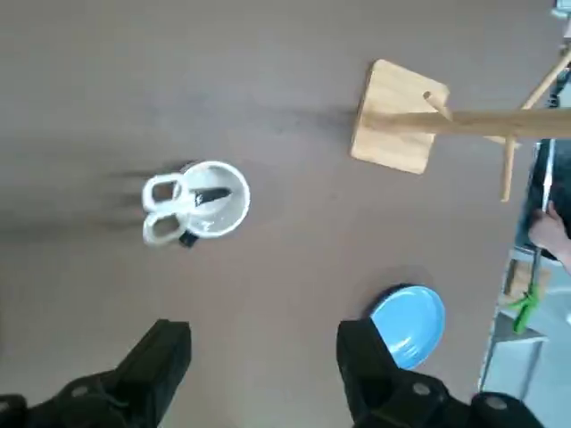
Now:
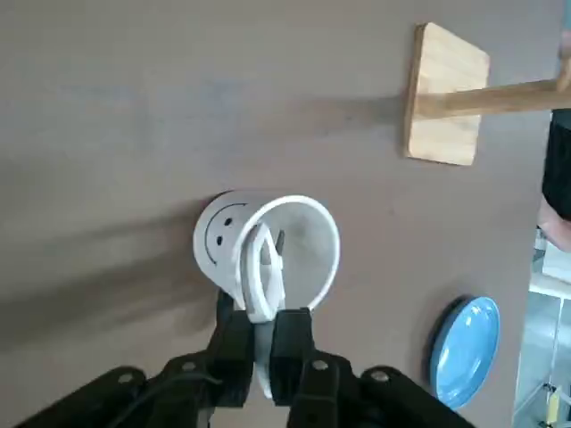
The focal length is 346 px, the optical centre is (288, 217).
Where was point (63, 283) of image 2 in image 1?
[99, 190]
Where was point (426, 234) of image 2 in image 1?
[368, 221]
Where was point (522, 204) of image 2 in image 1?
[491, 220]
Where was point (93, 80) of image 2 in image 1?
[129, 86]
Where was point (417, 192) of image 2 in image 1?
[362, 186]
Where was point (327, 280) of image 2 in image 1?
[239, 218]
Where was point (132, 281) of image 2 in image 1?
[135, 199]
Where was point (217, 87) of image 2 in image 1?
[201, 95]
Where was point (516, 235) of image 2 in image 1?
[480, 247]
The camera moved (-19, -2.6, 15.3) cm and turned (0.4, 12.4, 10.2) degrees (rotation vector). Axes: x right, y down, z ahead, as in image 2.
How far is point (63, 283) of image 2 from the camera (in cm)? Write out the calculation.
Same point in image 1: (99, 190)
Lens distortion: small
Corrected for the turn = (99, 190) rotated by (-0.4, -12.4, -10.2) degrees = (-15, 235)
Shift in x = -15 - 63 = -78 px
Pixels from centre = -15 - 288 = -303 px
Depth = (focal length · move right - pixels from centre · move ahead) / shift = (346 · (-19) - (-303) · 15.3) / (-78) = (-6574 - (-4635.9)) / (-78) = -1938.1 / (-78) = 24.8 cm
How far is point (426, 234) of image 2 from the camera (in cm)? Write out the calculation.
Same point in image 1: (368, 221)
Lens distortion: small
Corrected for the turn = (368, 221) rotated by (-0.4, -12.4, -10.2) degrees = (292, 216)
Shift in x = 292 - 426 = -134 px
Pixels from centre = 292 - 288 = 4 px
Depth = (focal length · move right - pixels from centre · move ahead) / shift = (346 · (-19) - 4 · 15.3) / (-134) = (-6574 - 61.2) / (-134) = -6635.2 / (-134) = 49.5 cm
